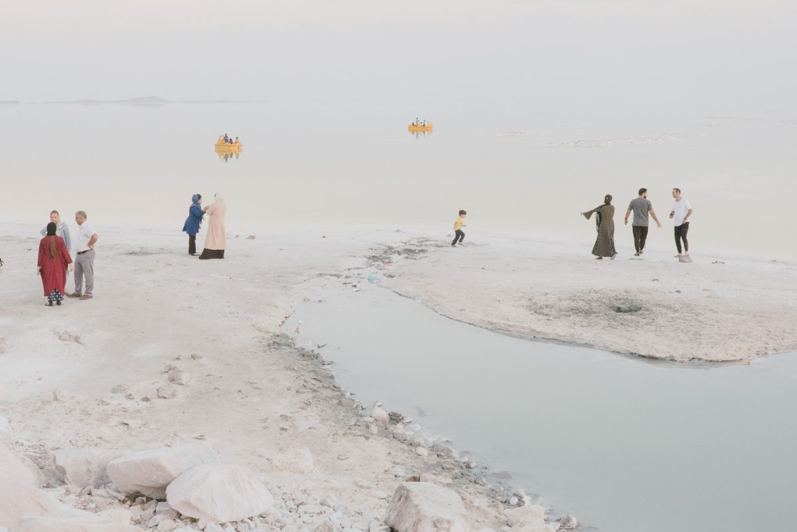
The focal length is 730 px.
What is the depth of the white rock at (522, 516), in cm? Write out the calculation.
Endpoints: (505, 517), (545, 513)
True size ≈ 36.1 cm
Size in the image = √((545 − 505)² + (517 − 513)²) = 40 px
Distance = focal length × true size ÷ size in the image = 730 × 36.1 ÷ 40 = 658.8 cm
